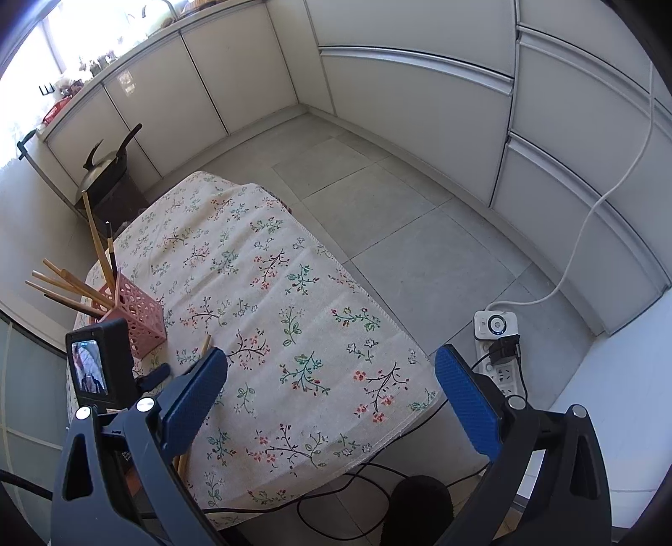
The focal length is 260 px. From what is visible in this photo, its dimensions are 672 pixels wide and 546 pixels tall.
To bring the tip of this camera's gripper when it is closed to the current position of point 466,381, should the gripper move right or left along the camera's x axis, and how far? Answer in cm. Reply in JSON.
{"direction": "right", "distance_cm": 4.8}

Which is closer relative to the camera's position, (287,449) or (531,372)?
(287,449)

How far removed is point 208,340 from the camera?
0.967ft

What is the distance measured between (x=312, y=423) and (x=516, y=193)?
0.555m

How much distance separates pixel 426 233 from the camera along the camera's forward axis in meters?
0.635

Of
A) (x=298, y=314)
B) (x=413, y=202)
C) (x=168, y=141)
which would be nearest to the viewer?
(x=298, y=314)

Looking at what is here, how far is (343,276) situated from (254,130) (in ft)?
3.994

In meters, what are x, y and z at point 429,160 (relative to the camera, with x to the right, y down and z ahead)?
(0.274, -0.330, 0.639)

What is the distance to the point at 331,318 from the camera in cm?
27.5

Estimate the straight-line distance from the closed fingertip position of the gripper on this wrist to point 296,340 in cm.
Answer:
15.1

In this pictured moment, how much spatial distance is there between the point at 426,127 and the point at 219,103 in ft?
3.214

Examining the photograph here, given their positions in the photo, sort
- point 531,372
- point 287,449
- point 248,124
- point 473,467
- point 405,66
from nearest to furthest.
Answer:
point 287,449 → point 473,467 → point 531,372 → point 405,66 → point 248,124

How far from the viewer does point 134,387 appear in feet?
0.480

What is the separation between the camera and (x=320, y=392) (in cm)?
23.7

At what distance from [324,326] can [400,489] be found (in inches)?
14.26

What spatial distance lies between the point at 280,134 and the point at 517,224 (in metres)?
1.128

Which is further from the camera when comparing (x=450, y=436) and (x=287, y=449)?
(x=450, y=436)

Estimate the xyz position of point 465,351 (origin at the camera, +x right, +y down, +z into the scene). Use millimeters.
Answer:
(274, 150, 464)

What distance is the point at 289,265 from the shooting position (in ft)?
1.070

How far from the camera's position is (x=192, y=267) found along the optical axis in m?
0.371

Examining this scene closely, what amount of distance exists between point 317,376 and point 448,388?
0.172 meters

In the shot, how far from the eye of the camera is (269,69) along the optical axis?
3.034 ft

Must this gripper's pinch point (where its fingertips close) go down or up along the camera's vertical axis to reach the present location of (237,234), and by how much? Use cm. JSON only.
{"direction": "up", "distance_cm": 10.4}

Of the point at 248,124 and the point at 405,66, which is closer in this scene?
the point at 405,66

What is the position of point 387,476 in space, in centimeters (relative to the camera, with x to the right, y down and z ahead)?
(10.4, 37.0, 37.0)

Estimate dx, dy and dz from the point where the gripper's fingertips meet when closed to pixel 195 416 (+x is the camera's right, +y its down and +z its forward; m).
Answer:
(-0.049, 0.013, -0.056)

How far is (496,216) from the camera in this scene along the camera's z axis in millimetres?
553
